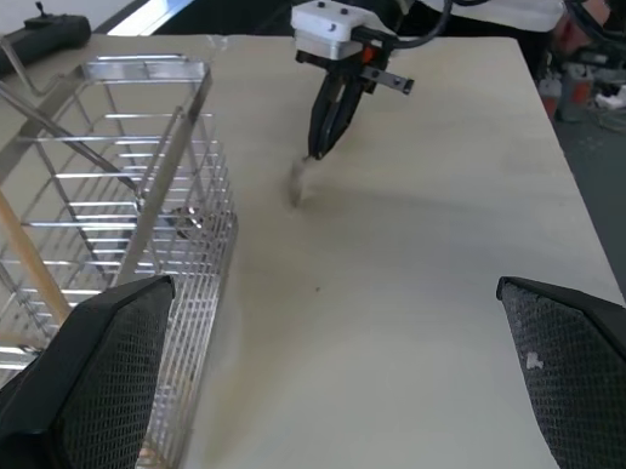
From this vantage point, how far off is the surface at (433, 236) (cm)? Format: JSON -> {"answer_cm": 36.6}
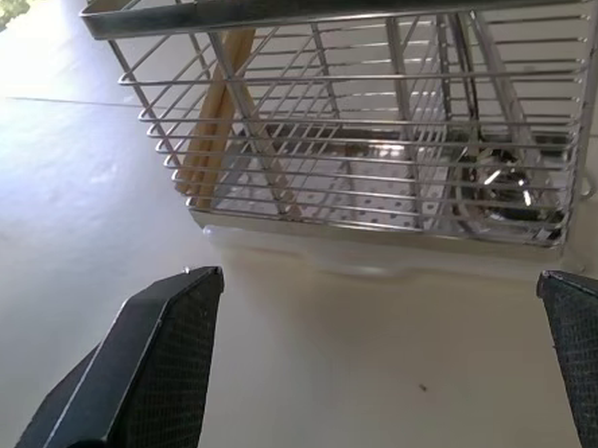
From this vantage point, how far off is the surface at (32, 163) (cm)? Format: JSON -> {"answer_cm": 46.5}
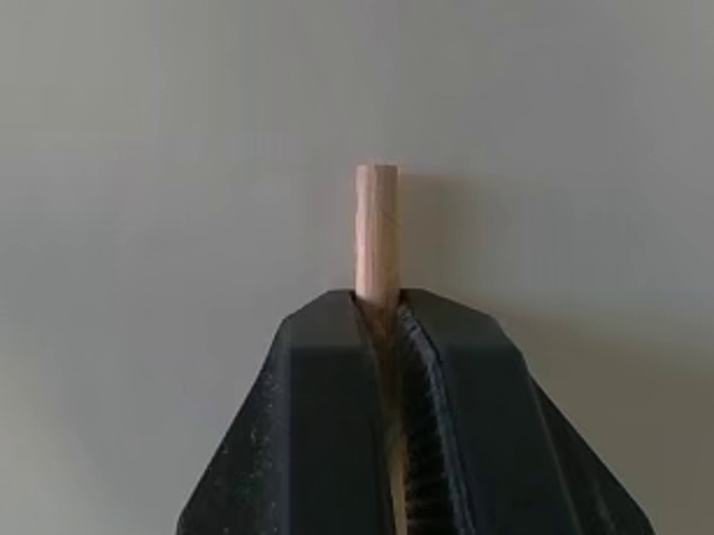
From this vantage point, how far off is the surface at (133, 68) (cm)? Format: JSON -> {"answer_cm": 10.6}
